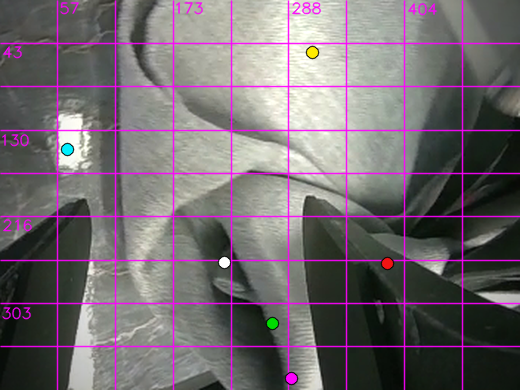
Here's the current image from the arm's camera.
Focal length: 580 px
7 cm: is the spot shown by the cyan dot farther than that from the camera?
Yes

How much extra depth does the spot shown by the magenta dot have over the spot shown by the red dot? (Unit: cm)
9.4

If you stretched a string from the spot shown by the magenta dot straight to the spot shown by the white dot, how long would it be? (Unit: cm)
4.4

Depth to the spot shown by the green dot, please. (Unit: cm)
19.8

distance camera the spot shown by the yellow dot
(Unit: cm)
18.3

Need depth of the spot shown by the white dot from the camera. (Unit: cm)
20.1

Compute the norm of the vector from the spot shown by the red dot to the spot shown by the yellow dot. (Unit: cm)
9.8

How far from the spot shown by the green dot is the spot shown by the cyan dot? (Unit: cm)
9.0

